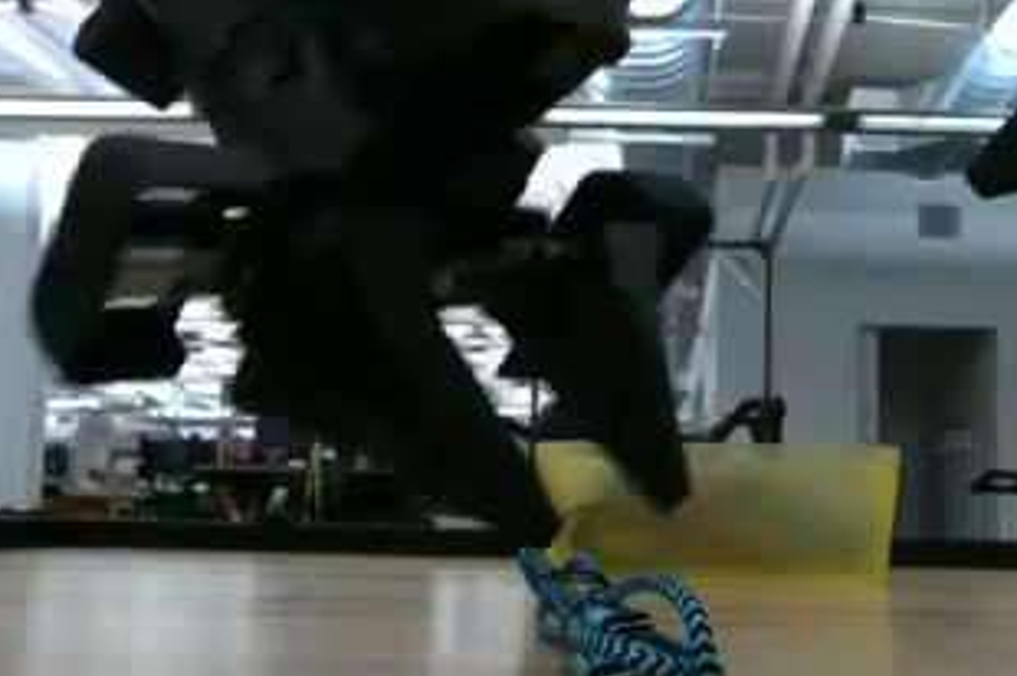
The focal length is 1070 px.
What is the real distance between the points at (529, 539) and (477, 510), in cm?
1.4
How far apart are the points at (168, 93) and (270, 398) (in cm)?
14.5
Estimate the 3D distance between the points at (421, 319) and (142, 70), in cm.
15.8
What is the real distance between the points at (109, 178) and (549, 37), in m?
0.10
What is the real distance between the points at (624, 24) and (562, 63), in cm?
1.9
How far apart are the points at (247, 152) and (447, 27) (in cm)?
5.1
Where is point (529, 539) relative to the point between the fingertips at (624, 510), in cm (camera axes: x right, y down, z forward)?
-2.0, 0.5, -1.7
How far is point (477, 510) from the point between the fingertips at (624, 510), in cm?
3.5
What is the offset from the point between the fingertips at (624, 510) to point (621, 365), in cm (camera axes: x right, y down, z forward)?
-0.2, -3.5, 2.7
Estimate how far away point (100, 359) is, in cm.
21.1
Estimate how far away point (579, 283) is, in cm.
28.7
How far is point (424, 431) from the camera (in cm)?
23.5
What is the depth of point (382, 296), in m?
0.22
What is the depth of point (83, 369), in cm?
21.1
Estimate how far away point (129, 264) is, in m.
0.20
